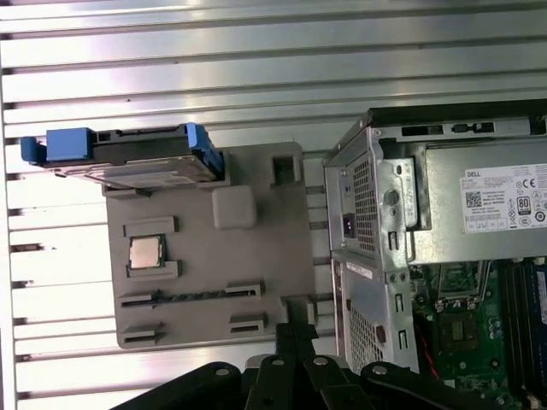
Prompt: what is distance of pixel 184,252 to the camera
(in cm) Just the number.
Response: 36.6

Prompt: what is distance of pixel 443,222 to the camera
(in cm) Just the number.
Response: 22.2

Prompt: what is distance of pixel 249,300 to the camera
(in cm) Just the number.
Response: 36.4

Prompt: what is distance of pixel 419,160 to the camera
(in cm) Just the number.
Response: 21.4

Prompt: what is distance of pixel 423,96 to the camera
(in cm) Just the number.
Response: 38.9

